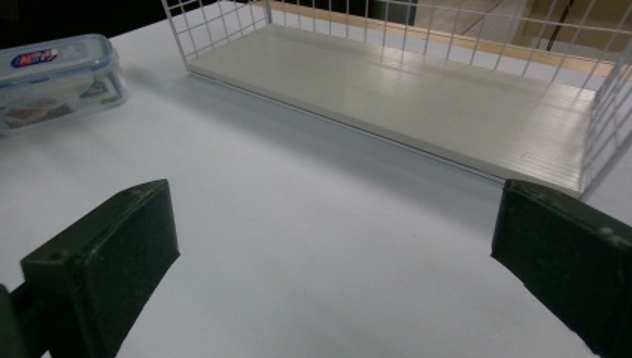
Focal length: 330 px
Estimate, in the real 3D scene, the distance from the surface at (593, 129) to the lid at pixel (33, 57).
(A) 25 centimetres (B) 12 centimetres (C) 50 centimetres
C
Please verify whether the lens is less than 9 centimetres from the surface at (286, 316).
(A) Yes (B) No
B
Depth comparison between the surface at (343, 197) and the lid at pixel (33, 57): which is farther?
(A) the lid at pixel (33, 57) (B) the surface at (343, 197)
A
